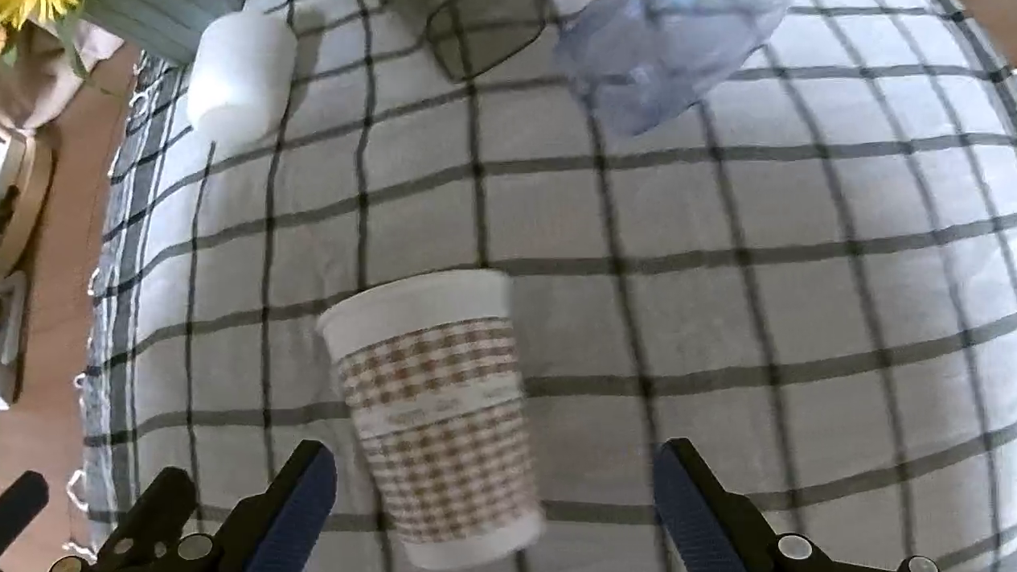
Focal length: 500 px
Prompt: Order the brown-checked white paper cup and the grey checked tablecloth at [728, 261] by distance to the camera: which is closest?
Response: That's the brown-checked white paper cup.

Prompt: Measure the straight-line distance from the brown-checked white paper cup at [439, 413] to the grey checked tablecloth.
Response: Somewhere around 0.139 m.

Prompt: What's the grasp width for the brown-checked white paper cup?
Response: Roughly 0.059 m.

